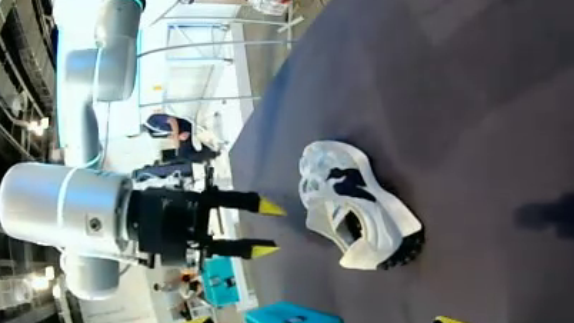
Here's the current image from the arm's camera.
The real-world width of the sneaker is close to 12.3 cm.
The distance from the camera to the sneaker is 42.9 cm.
